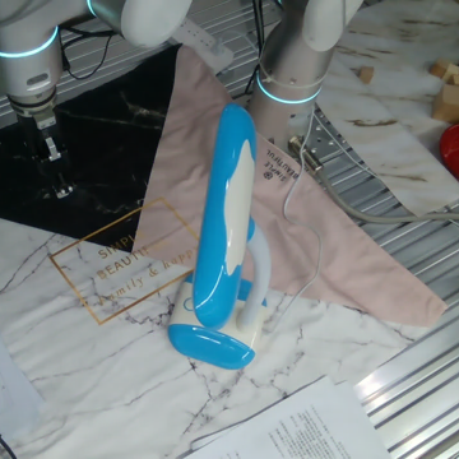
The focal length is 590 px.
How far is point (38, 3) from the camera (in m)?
0.659
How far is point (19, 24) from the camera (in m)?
0.668
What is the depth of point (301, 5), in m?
0.919
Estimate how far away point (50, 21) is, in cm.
70.1
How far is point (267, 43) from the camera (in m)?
1.058
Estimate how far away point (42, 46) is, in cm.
71.4
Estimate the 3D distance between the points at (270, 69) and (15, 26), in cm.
55.0
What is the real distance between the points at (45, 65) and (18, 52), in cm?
4.5
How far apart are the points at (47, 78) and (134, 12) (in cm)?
17.4
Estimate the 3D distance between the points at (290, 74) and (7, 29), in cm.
56.1
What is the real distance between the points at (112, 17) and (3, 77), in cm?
17.1
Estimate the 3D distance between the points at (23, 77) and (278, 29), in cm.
49.3
